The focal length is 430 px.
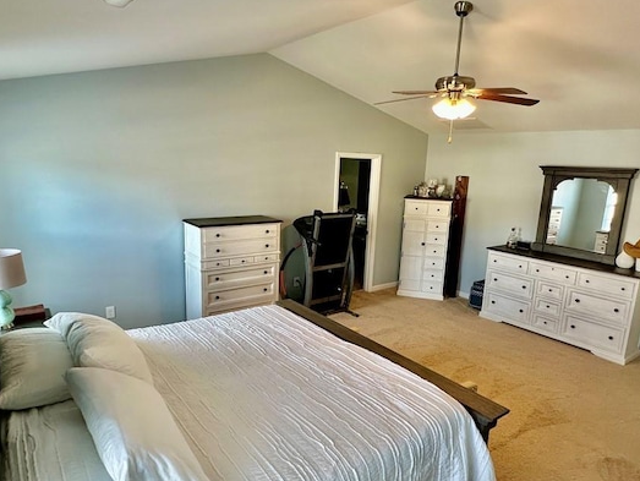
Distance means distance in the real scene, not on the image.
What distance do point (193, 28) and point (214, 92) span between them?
5.32 feet

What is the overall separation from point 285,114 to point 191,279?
6.87ft

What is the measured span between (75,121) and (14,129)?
1.44 ft

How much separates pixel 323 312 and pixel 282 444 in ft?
11.4

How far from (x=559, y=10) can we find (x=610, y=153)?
2.29 m

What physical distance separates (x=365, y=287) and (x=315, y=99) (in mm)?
2594

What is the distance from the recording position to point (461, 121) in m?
5.29

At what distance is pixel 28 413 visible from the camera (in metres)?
1.69

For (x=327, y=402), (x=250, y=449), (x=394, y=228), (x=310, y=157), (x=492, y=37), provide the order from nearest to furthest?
(x=250, y=449)
(x=327, y=402)
(x=492, y=37)
(x=310, y=157)
(x=394, y=228)

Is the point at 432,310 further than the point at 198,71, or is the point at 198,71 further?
the point at 432,310

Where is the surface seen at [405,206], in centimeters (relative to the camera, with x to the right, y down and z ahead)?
(115, -46, 574)

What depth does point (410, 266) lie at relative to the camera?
580cm

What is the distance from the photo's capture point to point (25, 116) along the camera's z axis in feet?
11.0

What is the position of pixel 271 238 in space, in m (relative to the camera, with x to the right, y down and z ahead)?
(-0.51, -0.03, 4.45)

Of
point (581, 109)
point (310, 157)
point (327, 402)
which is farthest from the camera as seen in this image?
point (310, 157)

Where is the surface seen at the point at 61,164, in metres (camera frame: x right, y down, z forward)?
(-2.16, -0.64, 3.57)

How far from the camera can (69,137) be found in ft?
11.7

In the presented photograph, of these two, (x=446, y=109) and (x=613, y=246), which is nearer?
(x=446, y=109)

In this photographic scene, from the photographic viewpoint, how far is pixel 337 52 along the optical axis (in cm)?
423

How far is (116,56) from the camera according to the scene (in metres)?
3.17

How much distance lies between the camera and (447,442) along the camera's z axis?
6.02 feet

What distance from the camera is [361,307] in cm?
531
